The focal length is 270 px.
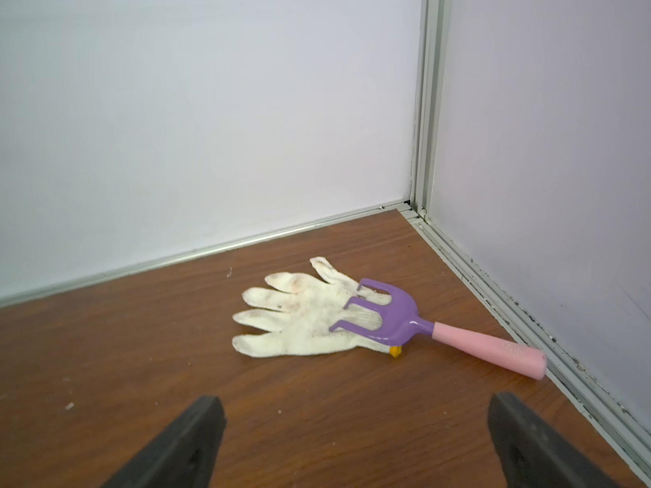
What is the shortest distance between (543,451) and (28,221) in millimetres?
569

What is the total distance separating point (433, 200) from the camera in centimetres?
52.0

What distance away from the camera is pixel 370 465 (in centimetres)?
21.8

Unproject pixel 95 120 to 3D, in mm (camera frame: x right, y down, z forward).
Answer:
(-287, -144, 363)

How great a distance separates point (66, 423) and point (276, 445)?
0.695ft

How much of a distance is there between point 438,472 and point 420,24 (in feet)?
1.69

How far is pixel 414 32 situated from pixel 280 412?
0.50 metres

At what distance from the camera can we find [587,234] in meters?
0.26

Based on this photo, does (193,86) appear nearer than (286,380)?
No

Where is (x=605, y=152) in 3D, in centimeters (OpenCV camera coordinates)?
(26.0, -7.9, 23.6)

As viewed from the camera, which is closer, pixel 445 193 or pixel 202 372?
pixel 202 372

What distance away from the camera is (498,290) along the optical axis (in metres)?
0.39

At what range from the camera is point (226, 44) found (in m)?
0.36

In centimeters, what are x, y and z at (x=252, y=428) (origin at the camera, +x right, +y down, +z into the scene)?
(-6.4, 15.5, 25.1)

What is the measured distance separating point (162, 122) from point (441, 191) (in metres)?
0.45

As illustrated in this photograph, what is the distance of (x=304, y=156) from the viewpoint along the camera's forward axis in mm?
454

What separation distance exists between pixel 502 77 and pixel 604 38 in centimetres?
10.9

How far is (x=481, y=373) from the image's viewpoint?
0.26 m

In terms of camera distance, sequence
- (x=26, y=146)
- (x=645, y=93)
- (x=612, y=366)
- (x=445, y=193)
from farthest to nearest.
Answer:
1. (x=445, y=193)
2. (x=26, y=146)
3. (x=612, y=366)
4. (x=645, y=93)

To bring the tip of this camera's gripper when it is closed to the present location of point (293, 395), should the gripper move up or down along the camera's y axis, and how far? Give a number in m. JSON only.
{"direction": "down", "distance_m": 0.087}

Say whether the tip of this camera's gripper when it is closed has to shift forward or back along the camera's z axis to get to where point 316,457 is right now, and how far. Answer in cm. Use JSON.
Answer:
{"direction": "forward", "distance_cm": 13.3}

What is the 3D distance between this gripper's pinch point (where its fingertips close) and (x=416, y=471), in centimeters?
17.5

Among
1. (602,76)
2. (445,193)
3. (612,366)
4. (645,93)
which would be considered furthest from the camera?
(445,193)

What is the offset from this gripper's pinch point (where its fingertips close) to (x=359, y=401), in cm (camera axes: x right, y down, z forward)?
(2.6, 8.8, 16.2)

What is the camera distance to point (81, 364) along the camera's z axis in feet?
1.10

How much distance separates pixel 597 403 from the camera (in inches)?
10.19
